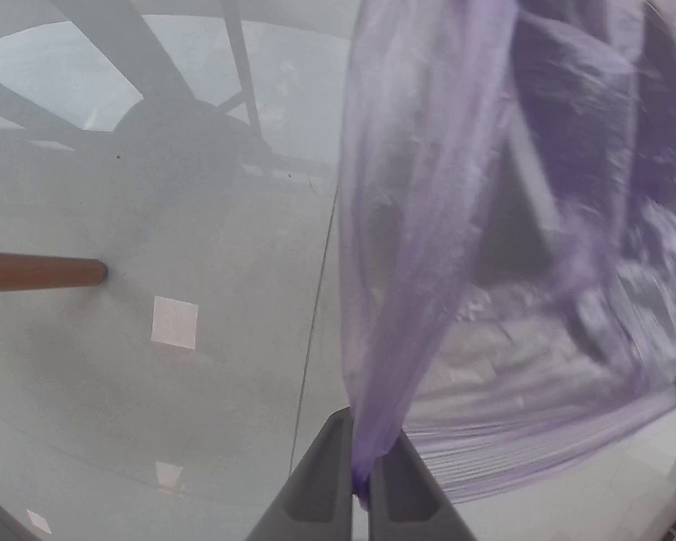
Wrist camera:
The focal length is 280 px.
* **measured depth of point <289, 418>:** 0.303 metres.
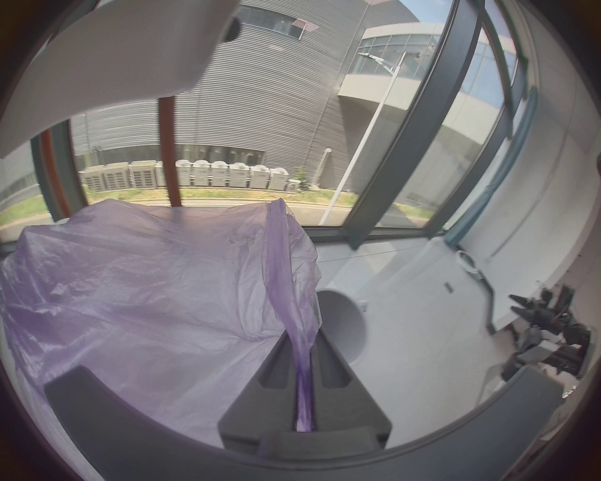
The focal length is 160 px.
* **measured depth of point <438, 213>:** 1.601 metres.
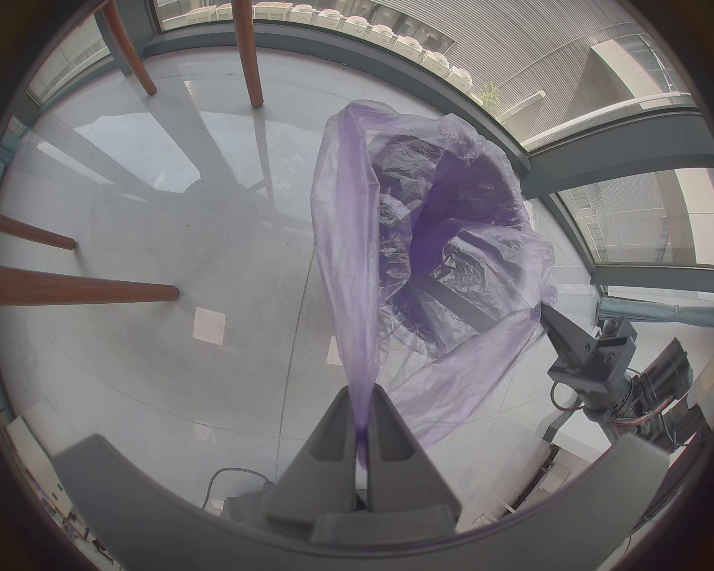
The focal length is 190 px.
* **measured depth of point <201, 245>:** 0.282 metres.
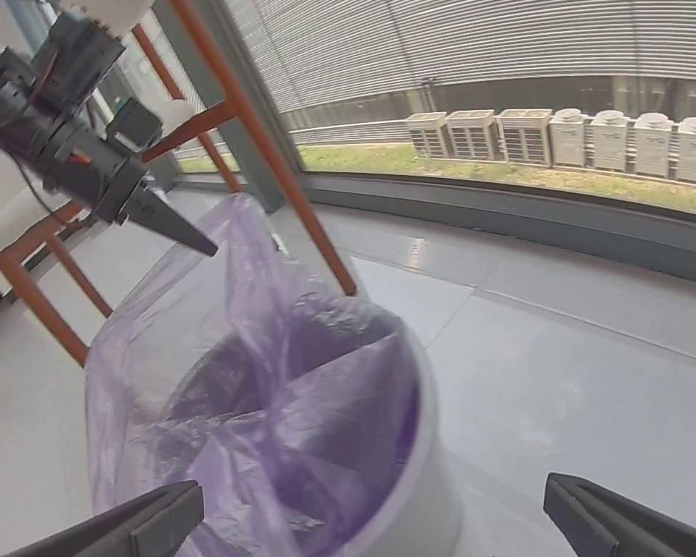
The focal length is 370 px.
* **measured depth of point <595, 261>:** 0.520 metres.
